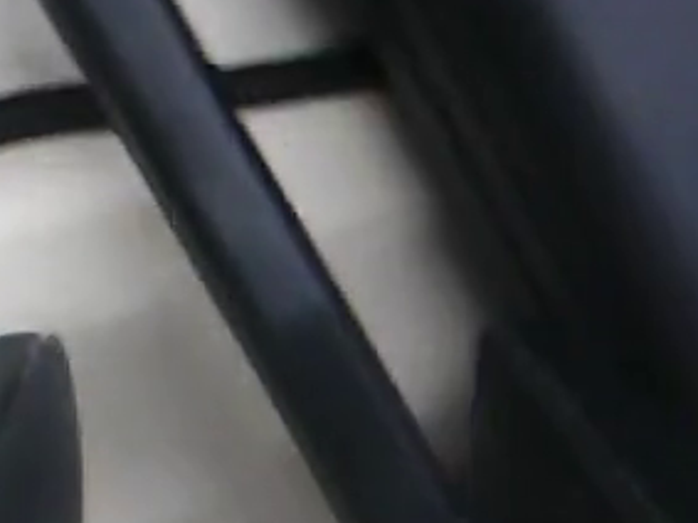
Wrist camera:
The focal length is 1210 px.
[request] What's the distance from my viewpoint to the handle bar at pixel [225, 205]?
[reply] 13 cm
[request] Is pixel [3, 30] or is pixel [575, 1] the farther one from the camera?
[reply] pixel [3, 30]
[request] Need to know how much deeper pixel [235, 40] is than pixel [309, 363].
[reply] 4 cm
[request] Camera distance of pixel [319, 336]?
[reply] 14 cm
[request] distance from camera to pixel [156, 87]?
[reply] 13 cm
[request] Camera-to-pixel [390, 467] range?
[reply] 14 cm
